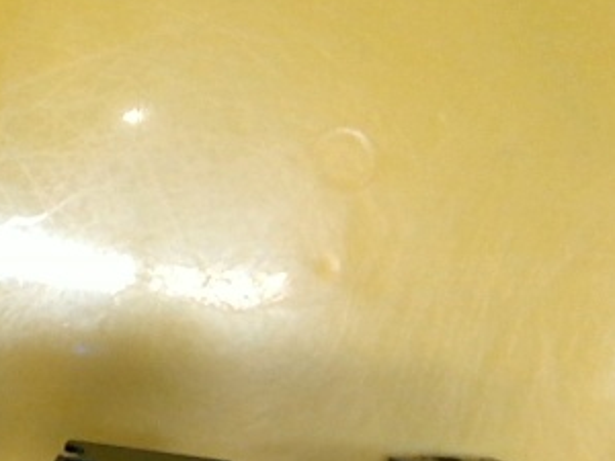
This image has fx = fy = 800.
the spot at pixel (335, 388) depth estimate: 20.9 centimeters
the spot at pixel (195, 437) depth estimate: 19.8 centimeters
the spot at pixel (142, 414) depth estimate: 19.5 centimeters
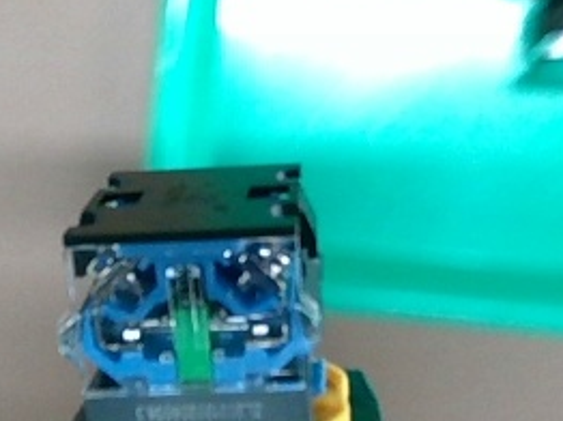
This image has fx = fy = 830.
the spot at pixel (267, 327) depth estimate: 11.3 centimeters
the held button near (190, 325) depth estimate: 11.2 centimeters
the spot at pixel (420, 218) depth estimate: 34.1 centimeters
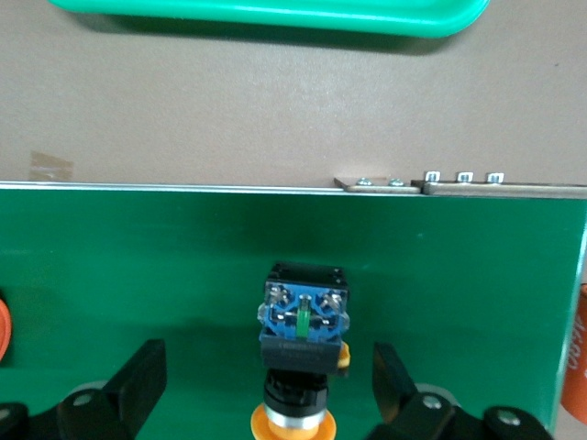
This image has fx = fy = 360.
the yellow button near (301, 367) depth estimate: 12.9 centimeters
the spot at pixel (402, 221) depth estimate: 15.8 centimeters
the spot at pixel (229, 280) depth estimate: 16.8 centimeters
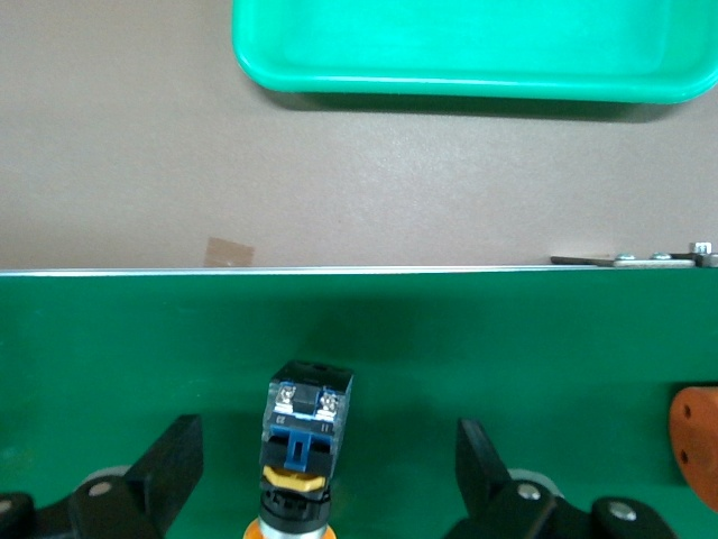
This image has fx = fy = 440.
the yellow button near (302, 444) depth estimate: 15.0 centimeters
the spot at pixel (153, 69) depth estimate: 26.0 centimeters
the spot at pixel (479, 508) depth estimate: 11.8 centimeters
